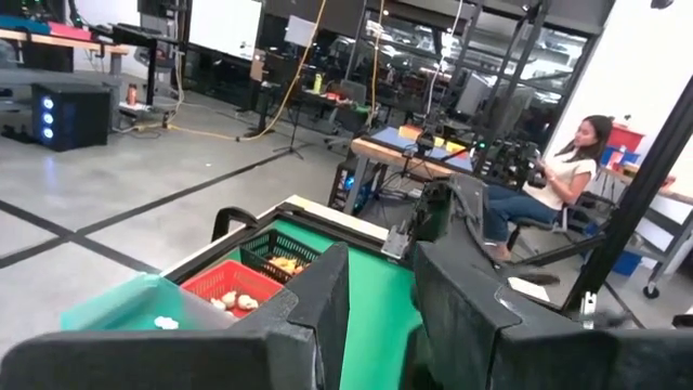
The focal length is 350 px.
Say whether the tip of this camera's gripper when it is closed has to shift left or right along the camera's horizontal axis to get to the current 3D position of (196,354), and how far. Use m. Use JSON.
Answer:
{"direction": "left", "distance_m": 0.026}

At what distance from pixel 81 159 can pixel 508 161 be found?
3203 mm

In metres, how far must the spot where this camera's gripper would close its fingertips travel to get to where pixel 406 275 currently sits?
0.73

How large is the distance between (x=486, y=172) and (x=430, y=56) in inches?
90.59

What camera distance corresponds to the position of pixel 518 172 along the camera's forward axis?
2.46 meters

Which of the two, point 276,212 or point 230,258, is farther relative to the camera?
point 276,212

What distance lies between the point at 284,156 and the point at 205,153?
3.101ft

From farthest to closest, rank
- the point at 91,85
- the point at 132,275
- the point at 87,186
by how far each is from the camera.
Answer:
the point at 91,85 > the point at 87,186 > the point at 132,275

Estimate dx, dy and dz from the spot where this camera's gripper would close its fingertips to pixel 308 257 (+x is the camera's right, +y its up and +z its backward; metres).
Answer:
(-0.094, -0.099, -0.599)

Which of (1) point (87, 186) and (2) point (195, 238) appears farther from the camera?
(1) point (87, 186)

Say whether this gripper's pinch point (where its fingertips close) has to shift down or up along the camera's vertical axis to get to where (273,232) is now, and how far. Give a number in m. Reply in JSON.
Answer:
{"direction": "down", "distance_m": 0.052}

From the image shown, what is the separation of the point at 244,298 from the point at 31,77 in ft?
10.51

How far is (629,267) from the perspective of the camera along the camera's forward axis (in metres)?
3.37

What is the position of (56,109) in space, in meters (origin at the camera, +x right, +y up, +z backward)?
(-2.173, 0.657, -2.573)

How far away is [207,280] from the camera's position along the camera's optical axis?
0.54 metres

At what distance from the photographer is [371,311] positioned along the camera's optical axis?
0.66 metres

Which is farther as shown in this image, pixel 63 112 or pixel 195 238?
pixel 63 112

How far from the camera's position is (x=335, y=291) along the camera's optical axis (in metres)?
0.07

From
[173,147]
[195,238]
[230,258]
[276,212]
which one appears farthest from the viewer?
[173,147]

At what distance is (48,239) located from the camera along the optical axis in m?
1.75

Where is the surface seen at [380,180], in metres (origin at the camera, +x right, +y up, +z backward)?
(0.290, 0.172, -3.334)

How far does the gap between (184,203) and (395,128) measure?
67.27 inches

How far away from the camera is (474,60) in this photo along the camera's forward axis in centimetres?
373.5

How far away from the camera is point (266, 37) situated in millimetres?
4355

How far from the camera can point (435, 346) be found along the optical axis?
88mm

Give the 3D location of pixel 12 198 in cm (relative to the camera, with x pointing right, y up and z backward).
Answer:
(-192.3, -0.1, -198.0)

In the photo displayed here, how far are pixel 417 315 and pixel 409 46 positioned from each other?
413.3cm
